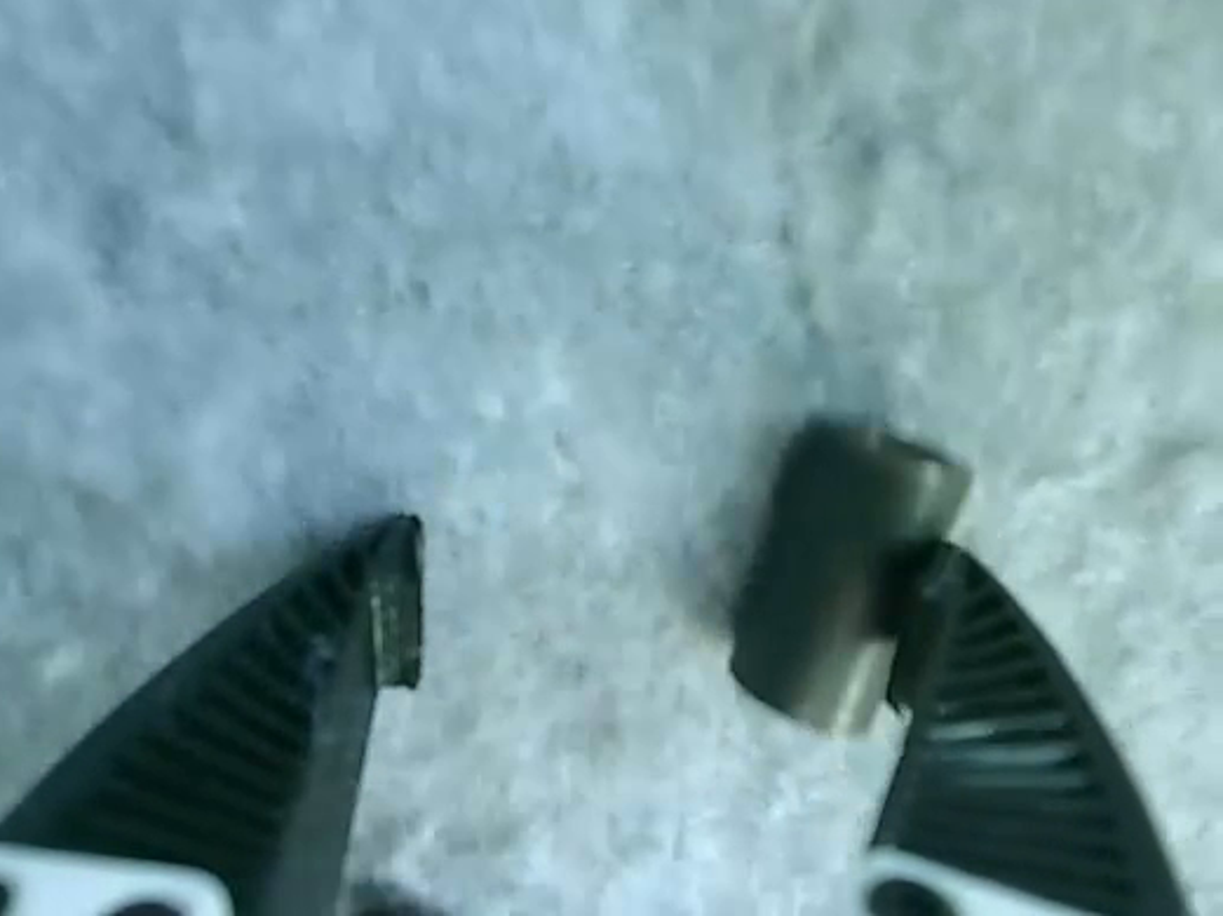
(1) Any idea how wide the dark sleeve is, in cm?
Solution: 1.8 cm
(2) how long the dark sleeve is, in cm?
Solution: 3.5 cm
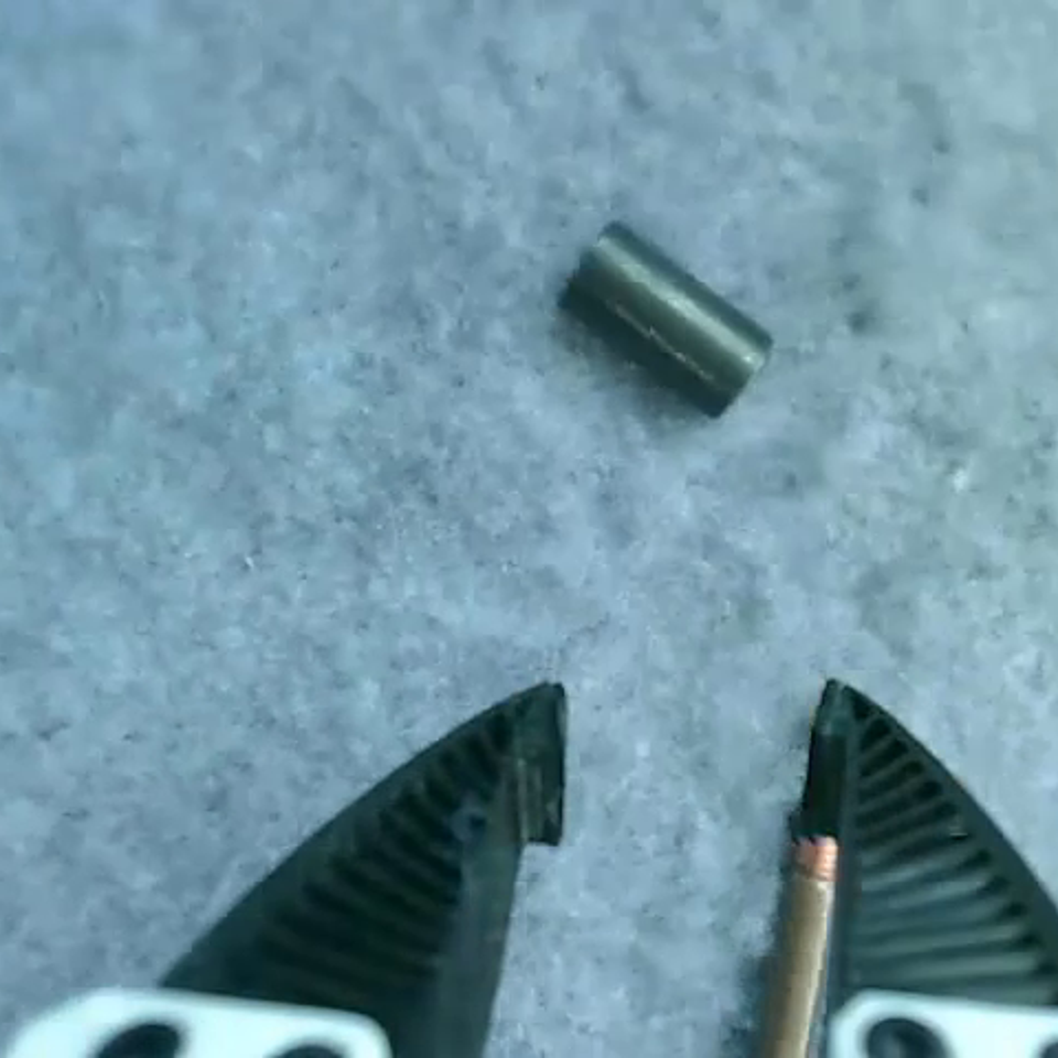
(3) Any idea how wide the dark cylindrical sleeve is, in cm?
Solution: 1.7 cm
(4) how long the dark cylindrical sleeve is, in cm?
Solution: 3.5 cm
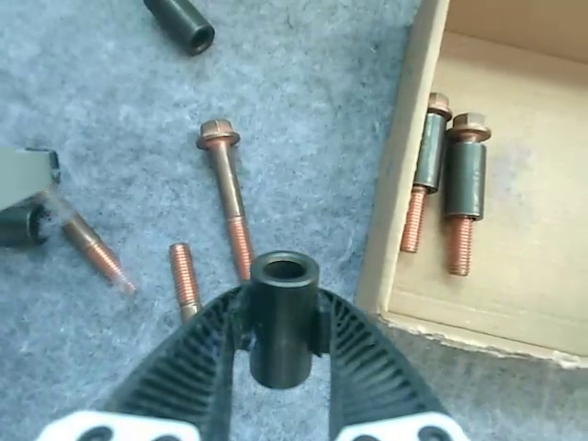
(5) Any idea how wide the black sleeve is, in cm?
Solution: 1.9 cm
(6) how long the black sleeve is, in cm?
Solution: 4.0 cm
